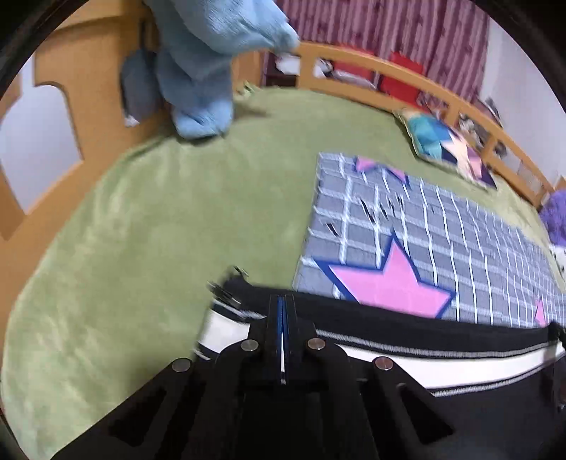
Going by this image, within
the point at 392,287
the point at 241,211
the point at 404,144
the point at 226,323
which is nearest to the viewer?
the point at 226,323

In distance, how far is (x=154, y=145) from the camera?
1.121 feet

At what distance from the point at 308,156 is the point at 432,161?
390mm

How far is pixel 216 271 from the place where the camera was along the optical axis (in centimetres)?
20.2

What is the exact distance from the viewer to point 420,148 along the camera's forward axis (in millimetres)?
469

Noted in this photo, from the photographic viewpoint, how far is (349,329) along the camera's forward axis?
0.517 ft

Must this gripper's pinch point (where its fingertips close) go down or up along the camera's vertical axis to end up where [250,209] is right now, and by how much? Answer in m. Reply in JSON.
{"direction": "up", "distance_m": 0.079}

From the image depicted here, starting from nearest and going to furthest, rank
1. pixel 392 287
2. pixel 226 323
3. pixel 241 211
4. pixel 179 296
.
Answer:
pixel 226 323 → pixel 179 296 → pixel 392 287 → pixel 241 211

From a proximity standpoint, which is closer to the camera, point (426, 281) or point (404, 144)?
point (426, 281)

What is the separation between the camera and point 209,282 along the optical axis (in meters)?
0.193

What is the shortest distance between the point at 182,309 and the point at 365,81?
181.8 cm

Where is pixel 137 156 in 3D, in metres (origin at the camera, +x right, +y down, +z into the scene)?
(-0.263, -0.165, 0.313)

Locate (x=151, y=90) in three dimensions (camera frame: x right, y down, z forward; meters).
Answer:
(-0.279, -0.337, 0.319)

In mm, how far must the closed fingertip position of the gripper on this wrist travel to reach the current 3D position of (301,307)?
40

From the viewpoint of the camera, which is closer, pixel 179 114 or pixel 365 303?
pixel 365 303

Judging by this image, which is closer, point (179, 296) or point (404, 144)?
point (179, 296)

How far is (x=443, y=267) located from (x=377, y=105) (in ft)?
2.576

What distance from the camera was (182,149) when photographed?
13.66 inches

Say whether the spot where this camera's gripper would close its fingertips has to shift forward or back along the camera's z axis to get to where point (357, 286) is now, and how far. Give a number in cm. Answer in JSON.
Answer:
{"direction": "forward", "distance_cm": 7.1}

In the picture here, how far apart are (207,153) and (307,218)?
0.735 feet

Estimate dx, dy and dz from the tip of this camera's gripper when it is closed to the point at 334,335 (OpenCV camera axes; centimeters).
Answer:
(4.2, 3.4, 2.5)

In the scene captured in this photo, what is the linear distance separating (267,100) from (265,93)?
98 mm

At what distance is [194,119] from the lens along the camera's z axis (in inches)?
13.96

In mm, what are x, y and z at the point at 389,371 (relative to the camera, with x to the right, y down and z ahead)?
(39, 44, 61)

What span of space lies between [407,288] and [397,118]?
30.75 inches

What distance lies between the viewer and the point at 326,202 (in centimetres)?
26.6

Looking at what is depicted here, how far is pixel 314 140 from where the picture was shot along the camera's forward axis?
1.424 feet
